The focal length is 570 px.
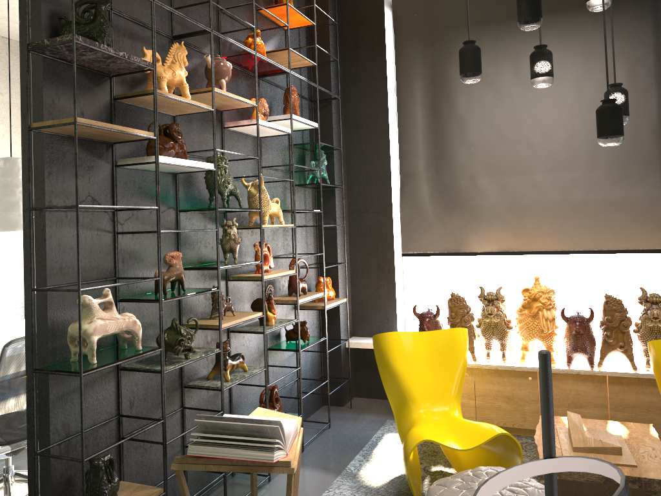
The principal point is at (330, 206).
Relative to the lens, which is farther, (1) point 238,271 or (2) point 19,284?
(1) point 238,271

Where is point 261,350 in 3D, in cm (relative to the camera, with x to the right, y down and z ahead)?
(-50, 104, 413)

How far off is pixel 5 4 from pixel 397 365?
2.91 m

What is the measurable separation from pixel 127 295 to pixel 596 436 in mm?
2769

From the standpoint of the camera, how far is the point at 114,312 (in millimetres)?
2559

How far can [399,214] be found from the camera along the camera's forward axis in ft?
17.8

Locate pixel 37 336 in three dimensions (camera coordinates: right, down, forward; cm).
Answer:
(-127, 56, 247)

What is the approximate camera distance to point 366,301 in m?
5.29

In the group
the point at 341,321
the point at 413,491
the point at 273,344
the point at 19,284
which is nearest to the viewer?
the point at 19,284

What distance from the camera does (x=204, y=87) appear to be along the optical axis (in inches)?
142

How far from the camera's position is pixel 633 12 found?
450 cm

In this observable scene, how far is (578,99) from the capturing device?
4.64 meters

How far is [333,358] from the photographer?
5094mm

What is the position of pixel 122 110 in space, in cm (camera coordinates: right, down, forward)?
(-107, -49, 293)

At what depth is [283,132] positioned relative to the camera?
4.09m

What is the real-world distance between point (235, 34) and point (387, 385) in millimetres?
2614

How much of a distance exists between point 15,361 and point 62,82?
123cm

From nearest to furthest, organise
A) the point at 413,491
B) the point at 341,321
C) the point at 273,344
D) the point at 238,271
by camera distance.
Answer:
the point at 413,491
the point at 238,271
the point at 273,344
the point at 341,321

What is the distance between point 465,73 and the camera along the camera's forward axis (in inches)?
855

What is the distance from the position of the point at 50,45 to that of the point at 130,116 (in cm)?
67

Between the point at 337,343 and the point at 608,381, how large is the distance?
85.4 inches

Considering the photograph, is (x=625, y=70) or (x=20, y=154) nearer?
(x=20, y=154)

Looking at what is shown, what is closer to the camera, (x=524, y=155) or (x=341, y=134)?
(x=524, y=155)
